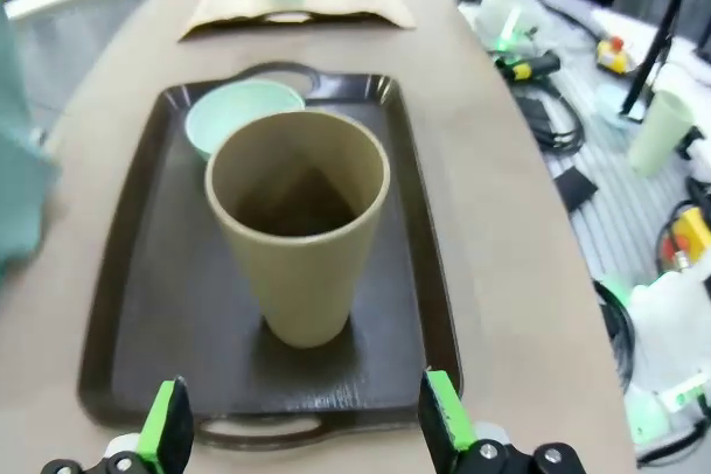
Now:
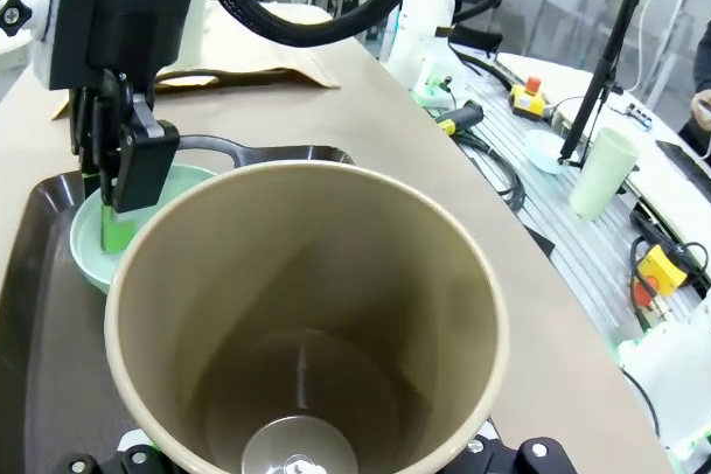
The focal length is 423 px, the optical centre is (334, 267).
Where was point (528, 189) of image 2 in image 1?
[589, 137]
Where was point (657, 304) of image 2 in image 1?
[679, 259]
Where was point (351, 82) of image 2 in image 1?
[431, 24]
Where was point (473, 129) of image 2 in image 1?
[551, 76]
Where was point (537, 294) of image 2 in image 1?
[534, 209]
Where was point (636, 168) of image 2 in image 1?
[701, 136]
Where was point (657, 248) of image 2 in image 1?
[694, 210]
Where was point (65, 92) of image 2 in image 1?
[186, 21]
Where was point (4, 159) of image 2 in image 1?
[135, 71]
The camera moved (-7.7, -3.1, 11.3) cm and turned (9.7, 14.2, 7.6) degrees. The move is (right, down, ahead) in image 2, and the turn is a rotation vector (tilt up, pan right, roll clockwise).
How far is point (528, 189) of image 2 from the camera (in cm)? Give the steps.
In image 1: (589, 137)
Lens distortion: too large to triangulate
Estimated depth ≈ 70.4 cm
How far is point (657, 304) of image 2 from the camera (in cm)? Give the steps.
In image 1: (679, 259)
Lens distortion: too large to triangulate
Estimated depth ≈ 46.1 cm
